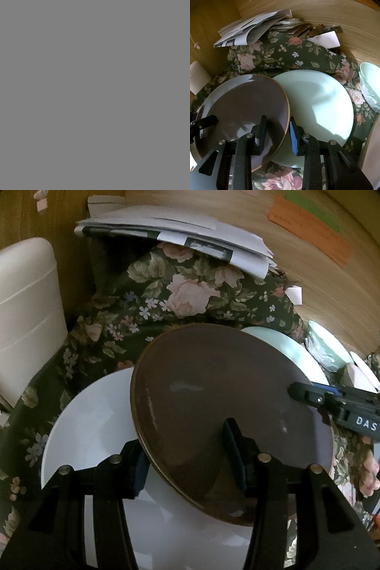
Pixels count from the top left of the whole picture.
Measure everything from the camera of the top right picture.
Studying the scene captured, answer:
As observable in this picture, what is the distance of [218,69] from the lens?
251mm

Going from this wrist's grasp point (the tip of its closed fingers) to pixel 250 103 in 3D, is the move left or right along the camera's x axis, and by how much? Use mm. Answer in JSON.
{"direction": "left", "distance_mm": 52}

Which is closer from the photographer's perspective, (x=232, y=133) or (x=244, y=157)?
(x=244, y=157)

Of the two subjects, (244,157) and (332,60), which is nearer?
(244,157)

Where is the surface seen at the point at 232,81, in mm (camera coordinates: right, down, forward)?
(-122, -33, 185)

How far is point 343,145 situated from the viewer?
3.63 inches

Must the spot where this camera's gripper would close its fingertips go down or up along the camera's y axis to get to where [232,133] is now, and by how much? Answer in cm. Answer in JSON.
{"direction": "down", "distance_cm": 2.3}

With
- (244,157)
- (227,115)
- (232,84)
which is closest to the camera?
(244,157)

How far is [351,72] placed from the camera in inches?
6.29

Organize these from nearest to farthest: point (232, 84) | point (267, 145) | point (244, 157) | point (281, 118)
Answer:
point (244, 157) → point (267, 145) → point (281, 118) → point (232, 84)

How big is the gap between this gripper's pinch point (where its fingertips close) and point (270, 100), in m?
0.037

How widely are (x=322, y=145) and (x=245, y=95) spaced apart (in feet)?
0.510

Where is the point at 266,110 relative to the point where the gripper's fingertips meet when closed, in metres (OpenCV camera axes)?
(-0.018, -0.015, 0.007)

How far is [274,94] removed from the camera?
0.148 metres

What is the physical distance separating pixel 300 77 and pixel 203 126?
21.6cm

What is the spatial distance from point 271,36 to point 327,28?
0.117 metres

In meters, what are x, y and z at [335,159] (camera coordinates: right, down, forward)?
(0.040, 0.047, 0.047)

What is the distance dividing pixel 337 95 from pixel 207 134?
257 mm

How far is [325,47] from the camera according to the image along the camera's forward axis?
14.9 centimetres

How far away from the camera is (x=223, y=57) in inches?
10.02

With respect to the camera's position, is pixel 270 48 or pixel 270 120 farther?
pixel 270 48

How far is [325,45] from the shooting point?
148mm

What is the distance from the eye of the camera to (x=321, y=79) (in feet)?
0.569

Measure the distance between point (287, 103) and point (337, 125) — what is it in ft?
0.289

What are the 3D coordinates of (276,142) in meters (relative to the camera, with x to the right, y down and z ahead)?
(-0.009, 0.054, 0.093)

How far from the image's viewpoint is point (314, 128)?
0.429ft

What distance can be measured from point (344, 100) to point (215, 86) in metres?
0.324
